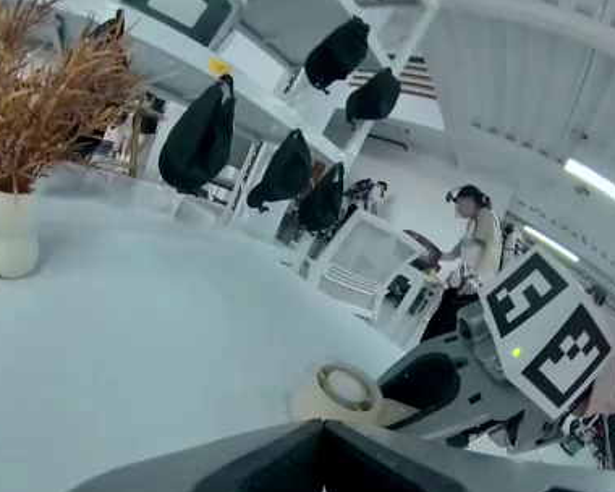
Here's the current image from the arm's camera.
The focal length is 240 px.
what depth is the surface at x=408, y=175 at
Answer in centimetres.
410.3 cm
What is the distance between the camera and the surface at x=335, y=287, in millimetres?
1193 mm
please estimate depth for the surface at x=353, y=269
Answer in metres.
1.202 m
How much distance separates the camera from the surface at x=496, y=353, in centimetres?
13.0 cm
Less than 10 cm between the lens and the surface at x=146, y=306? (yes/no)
no
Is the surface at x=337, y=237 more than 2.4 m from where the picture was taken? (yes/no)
no
